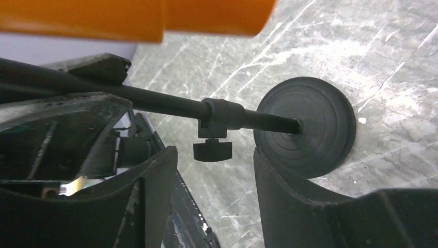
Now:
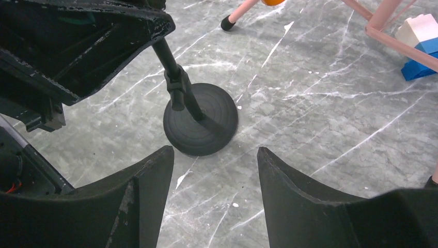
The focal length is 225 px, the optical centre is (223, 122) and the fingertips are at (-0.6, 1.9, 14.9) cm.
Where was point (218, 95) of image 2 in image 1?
[323, 97]
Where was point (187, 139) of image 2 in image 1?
[277, 157]
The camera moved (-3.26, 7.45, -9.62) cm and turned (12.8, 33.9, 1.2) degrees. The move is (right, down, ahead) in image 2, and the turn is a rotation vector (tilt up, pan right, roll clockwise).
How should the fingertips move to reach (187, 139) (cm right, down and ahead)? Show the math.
Match in image 1: (277, 157)
Lens distortion: small
Without the rotation = (277, 157) rotated by (-12.8, -33.9, -1.2) degrees = (139, 215)
Parallax in y = 215 - 139 = 76 px
Pixels from centre = 215 - 122 = 93 px
Depth = (focal length × move down - pixels from centre × move ahead) / parallax = (225 × 7.45 - 93 × (-9.62)) / 76 = (1676.25 - (-894.66)) / 76 = 2570.91 / 76 = 33.8 cm
Right of the camera = (x - centre x) × depth / focal length = (187 - 223) × 33.8 / 225 = -5.4 cm
Down from the camera = (y - centre y) × depth / focal length = (139 - 122) × 33.8 / 225 = 2.6 cm
Offset = (right, down, depth) - fingertips = (-5.4, 2.6, 33.8) - (-0.6, 1.9, 14.9) = (-4.8, 0.7, 18.9) cm
Would the fingertips close on that exact spot? no
